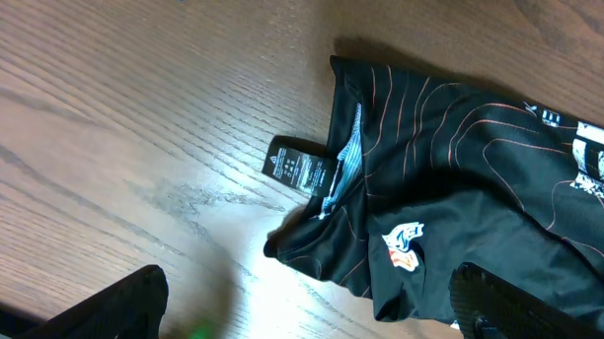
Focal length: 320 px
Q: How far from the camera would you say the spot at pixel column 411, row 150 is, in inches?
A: approximately 8.5 in
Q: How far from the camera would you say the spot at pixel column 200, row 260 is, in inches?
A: approximately 10.5 in
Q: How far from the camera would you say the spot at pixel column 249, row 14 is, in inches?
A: approximately 8.2 in
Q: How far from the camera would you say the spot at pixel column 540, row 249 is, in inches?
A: approximately 8.3 in
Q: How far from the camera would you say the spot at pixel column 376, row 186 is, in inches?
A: approximately 8.7 in
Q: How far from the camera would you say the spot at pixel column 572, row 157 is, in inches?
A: approximately 8.3 in
